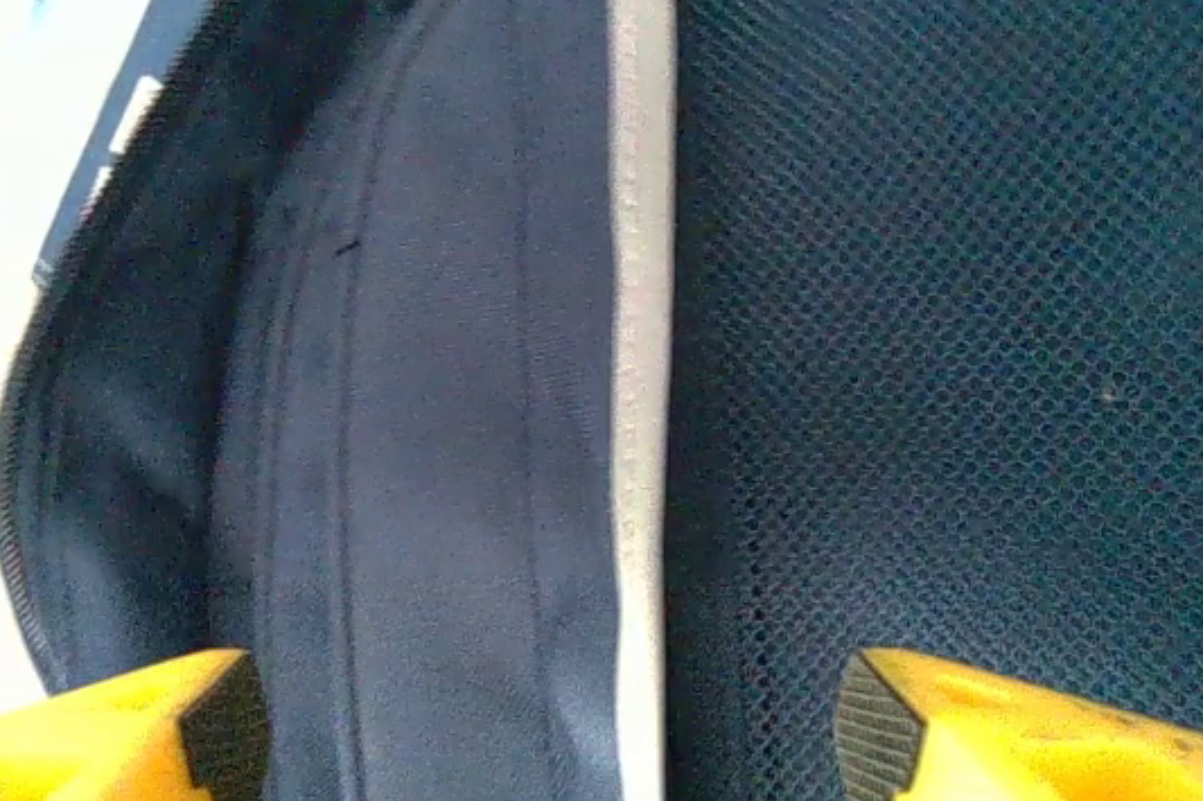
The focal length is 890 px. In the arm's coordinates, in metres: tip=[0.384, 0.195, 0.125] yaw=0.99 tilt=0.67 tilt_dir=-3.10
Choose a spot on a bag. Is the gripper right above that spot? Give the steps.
Bag: pixel (671, 260)
Going straight down, the gripper lands at: (634, 641)
Gap right in the picture ≈ 0.005 m
Gap up in the picture ≈ 0.051 m
Picture right, in the arm's axes = (cos(yaw), sin(yaw)) = (cos(0.99), sin(0.99)) = (0.549, 0.836)
Picture up, in the arm's axes = (-sin(yaw), cos(yaw)) = (-0.836, 0.549)
Move = gap right · picture right + gap up · picture up = 0.005 · (0.549, 0.836) + 0.051 · (-0.836, 0.549) = (-0.040, 0.032) m
Target = tip + move = (0.384, 0.195) + (-0.040, 0.032) = (0.344, 0.227) m
Length of the move = √((-0.040)² + 0.032²) = 0.051 m
Lined up (within 0.02 m)? 0.051 ≥ 0.02, so no
